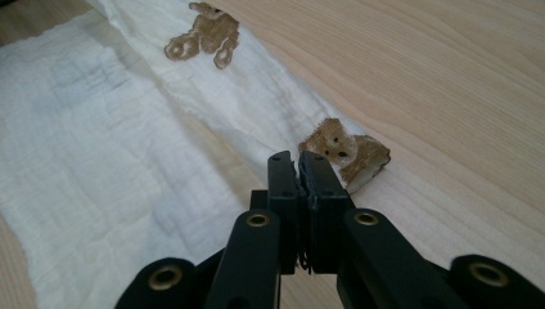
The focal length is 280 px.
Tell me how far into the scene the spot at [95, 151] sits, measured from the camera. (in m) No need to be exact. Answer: About 0.18 m.
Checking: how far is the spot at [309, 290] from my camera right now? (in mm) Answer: About 129 mm.
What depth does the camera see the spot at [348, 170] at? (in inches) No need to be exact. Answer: About 5 in.
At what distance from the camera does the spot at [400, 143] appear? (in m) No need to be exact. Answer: About 0.16 m.
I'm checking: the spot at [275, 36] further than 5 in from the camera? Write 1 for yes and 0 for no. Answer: 1
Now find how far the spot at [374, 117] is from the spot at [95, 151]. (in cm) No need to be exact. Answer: About 18 cm.
